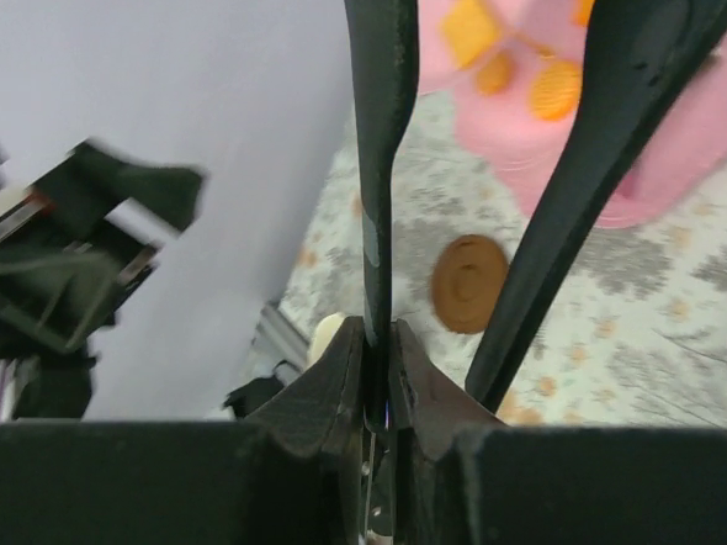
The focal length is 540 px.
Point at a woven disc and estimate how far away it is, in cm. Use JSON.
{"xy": [468, 279], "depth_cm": 58.2}
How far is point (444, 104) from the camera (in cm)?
68.4
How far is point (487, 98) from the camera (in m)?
0.47
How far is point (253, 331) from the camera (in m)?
0.96
